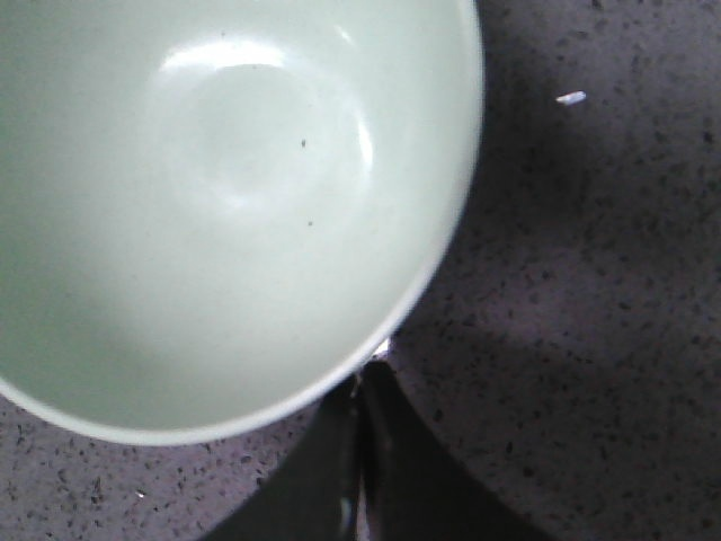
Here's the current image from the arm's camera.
- What depth would a depth sensor at the camera report for the surface at (168, 201)?
- Estimated at 6.5 in.
- Would the surface at (412, 157) be more than 3 in from the camera in this shot?
- yes
- Tell me the distance from the camera to the surface at (607, 408).
- Somewhere near 5.7 in.
- The surface at (109, 64) to the surface at (393, 353), how far?
- About 4.5 in, straight-line.
- Depth of the surface at (109, 64) from the viewer?
- 6.3 in.
- does the surface at (393, 353) sit closer to the lens than the surface at (339, 461) does
- no
